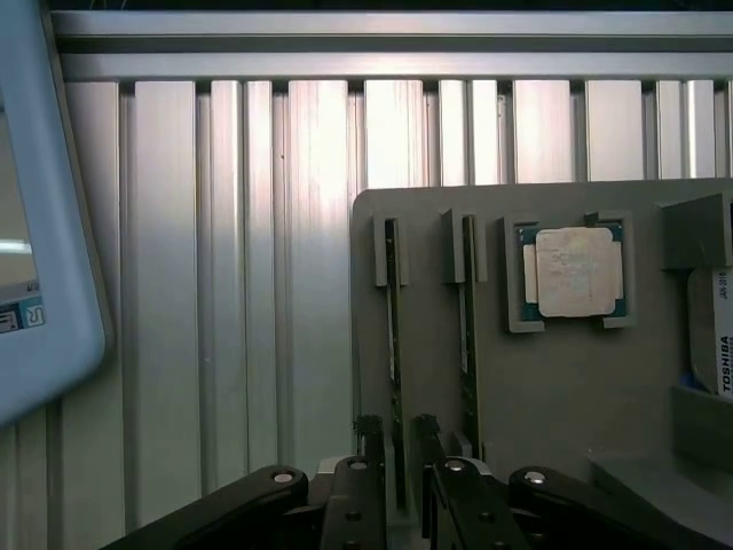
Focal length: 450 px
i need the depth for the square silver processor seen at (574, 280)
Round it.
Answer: around 22 centimetres
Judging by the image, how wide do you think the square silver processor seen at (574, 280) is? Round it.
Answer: around 5 centimetres
